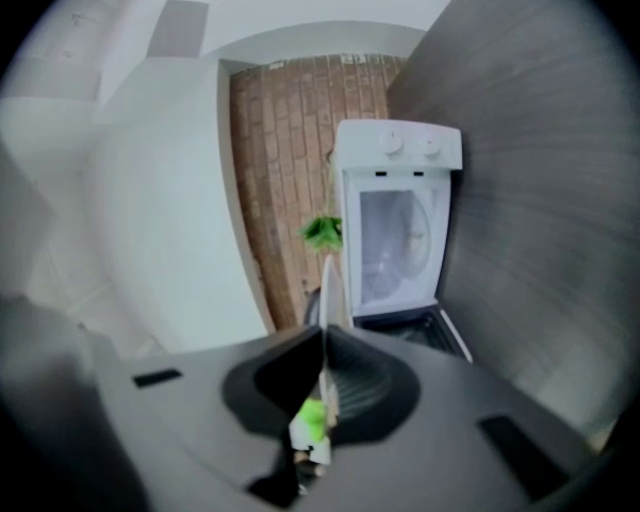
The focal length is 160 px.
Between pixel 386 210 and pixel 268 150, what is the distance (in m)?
0.535

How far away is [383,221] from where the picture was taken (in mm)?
543

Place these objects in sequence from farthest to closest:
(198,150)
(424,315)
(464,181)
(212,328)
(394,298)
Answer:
(212,328) > (198,150) > (394,298) > (424,315) > (464,181)

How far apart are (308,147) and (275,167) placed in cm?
16.2

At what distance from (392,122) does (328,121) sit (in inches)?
18.30

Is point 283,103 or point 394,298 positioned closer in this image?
point 394,298

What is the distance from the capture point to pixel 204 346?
97.9 centimetres

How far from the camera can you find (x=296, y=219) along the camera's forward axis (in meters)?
0.698

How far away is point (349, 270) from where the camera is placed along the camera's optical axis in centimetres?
34.3

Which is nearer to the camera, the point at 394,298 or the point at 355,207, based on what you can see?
the point at 355,207

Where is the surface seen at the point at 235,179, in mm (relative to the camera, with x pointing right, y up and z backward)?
(-384, 345, -638)

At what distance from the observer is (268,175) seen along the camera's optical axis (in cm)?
62.8

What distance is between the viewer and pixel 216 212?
1.867ft

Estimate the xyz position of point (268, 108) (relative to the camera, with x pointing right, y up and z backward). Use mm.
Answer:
(-220, 620, -509)

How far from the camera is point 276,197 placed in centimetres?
66.4

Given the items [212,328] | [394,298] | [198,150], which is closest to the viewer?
[394,298]

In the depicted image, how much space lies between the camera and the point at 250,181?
25.23 inches

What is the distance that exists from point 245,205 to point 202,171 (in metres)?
0.235

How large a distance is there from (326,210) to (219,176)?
0.448m

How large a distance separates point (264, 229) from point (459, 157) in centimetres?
73.6

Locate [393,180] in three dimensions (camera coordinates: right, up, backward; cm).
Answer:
(13.9, 14.3, -26.9)

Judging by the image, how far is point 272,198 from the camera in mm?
667

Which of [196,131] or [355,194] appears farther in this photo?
[196,131]
